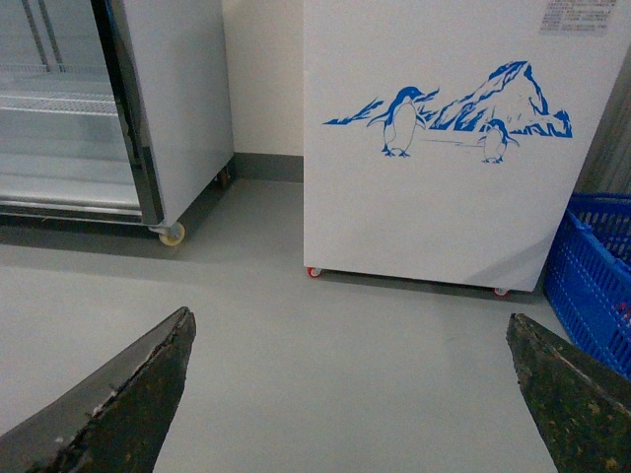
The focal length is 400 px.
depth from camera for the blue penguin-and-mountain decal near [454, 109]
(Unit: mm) 642 millimeters
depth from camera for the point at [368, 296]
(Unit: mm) 912 millimeters
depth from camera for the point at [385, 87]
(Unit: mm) 642 millimeters
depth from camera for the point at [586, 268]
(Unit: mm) 720 millimeters
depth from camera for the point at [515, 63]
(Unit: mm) 595 millimeters
